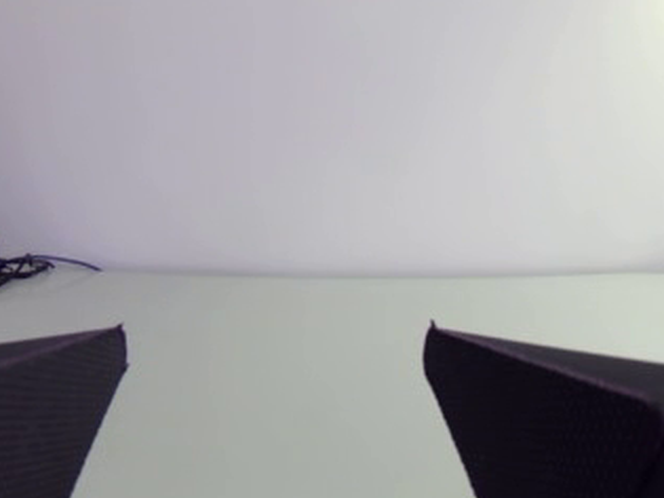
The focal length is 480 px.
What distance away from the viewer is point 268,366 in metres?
0.50

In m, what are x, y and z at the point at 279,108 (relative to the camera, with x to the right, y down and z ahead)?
(-0.081, -0.221, 0.732)

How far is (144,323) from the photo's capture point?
57.5 cm

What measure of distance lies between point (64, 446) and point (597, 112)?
0.95 m

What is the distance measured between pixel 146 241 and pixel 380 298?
15.64 inches

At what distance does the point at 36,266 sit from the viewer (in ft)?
2.34

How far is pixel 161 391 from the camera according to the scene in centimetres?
42.7

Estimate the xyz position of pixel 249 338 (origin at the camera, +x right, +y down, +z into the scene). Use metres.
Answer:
(-0.096, 0.107, 0.559)

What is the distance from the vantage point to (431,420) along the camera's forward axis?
16.18 inches

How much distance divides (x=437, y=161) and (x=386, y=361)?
0.39m

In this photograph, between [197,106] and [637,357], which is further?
[197,106]

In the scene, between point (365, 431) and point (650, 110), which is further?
point (650, 110)

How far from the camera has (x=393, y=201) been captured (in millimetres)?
791

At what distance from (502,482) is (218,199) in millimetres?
727

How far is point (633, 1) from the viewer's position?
738mm

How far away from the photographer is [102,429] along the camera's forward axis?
0.35 m

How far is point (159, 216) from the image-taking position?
75.7 cm

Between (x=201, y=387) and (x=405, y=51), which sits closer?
(x=201, y=387)

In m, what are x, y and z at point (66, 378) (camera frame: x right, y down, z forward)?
(-0.046, 0.024, 0.074)

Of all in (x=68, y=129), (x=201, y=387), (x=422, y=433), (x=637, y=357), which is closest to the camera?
(x=422, y=433)

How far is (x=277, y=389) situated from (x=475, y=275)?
50.7cm

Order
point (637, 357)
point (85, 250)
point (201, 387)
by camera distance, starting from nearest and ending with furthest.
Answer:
1. point (201, 387)
2. point (637, 357)
3. point (85, 250)

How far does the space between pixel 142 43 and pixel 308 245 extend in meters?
0.43
